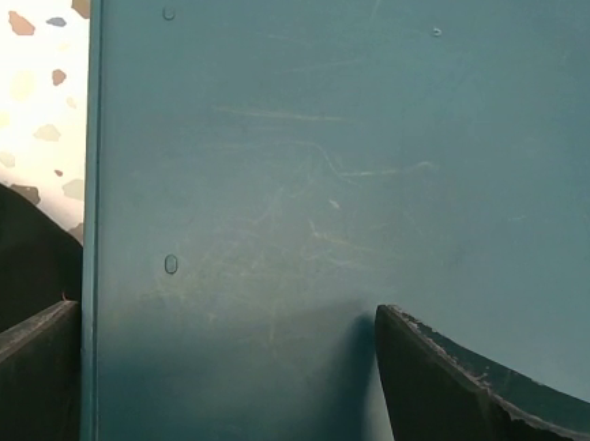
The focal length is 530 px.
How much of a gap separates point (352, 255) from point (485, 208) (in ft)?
0.159

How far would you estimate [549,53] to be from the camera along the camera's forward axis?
196 millimetres

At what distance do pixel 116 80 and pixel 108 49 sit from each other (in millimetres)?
11

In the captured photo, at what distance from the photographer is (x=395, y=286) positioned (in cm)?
16.0

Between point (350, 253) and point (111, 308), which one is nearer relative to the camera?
point (111, 308)

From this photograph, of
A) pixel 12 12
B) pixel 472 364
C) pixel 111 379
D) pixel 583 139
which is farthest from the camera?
pixel 12 12

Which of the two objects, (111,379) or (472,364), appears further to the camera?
(111,379)

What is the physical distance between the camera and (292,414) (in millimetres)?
143

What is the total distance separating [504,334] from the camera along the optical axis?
0.165 m

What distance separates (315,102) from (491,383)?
10.3 cm

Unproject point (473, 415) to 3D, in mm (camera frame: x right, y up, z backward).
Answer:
(29, -32, -87)

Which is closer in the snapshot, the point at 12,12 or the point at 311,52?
the point at 311,52

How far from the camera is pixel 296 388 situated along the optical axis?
145 mm

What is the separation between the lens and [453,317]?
0.162 metres

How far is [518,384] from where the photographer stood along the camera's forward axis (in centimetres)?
9.2

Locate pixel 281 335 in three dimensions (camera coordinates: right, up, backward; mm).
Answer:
(-4, -32, -147)

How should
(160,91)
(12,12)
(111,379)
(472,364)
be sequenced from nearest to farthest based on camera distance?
1. (472,364)
2. (111,379)
3. (160,91)
4. (12,12)

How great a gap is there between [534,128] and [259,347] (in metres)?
0.120

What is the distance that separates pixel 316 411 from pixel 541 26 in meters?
0.157

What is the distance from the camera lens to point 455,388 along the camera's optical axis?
0.094m

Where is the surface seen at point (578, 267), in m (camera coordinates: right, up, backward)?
(0.091, -0.015, -0.176)

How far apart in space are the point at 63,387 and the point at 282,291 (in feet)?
0.206

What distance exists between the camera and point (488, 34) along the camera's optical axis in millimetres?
191
